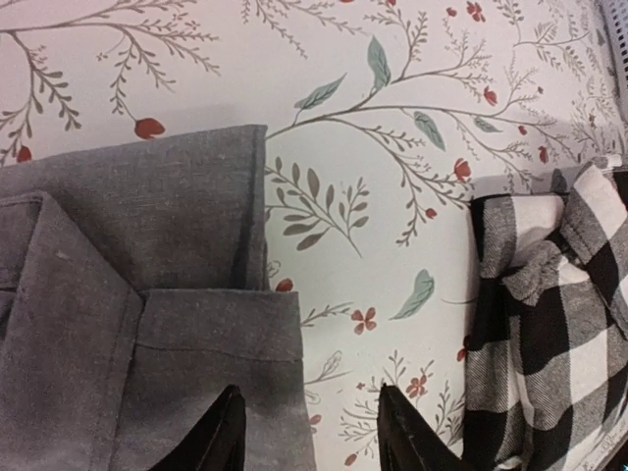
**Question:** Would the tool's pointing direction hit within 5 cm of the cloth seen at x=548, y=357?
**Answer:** No.

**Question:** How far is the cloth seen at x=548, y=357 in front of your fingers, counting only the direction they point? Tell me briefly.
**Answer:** 2.6 cm.

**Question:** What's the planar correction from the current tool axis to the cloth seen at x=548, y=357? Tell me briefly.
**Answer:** Shift 11.5 cm to the right and 2.3 cm down.

